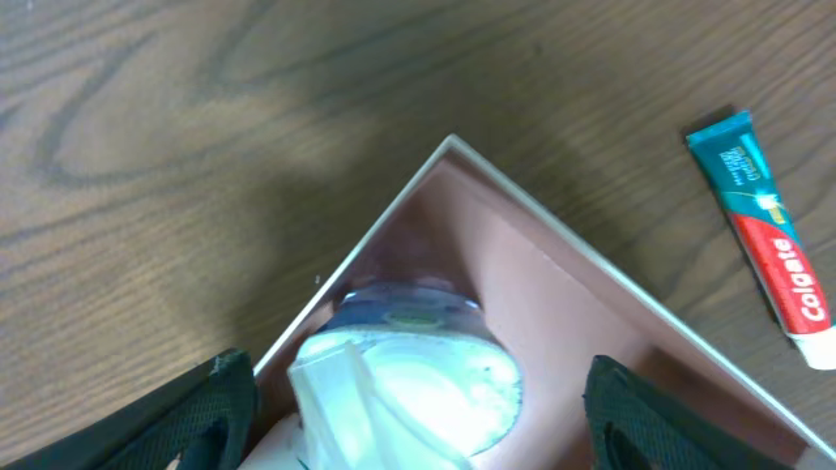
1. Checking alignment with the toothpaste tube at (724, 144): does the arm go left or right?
right
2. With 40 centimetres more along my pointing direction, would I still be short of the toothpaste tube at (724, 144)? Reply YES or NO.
NO
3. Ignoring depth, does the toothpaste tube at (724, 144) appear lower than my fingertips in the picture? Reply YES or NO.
NO
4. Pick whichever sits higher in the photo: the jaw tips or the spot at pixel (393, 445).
the jaw tips
